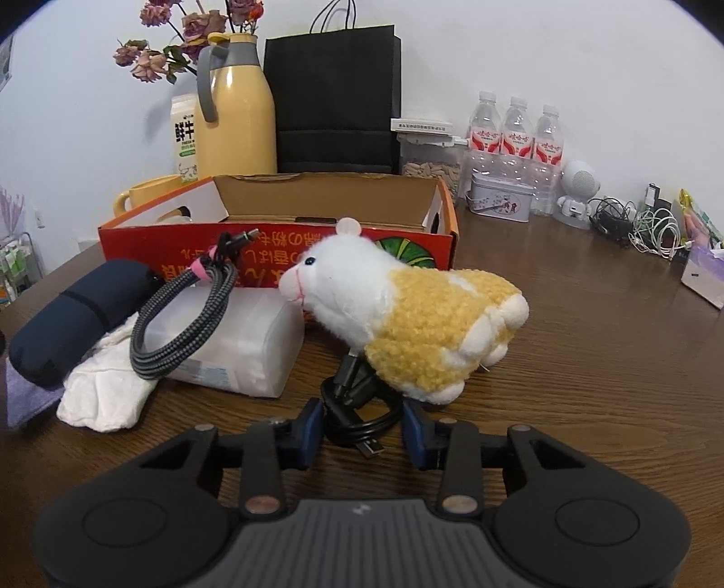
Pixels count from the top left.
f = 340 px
[INFO] the plush alpaca seen at (407, 316) distance to camera: 14 centimetres
[INFO] the open red cardboard box seen at (281, 253) distance to camera: 23 centimetres
[INFO] the surface at (624, 170) depth estimate: 50 centimetres
[INFO] depth reading for the wooden table seen at (588, 343): 23 centimetres
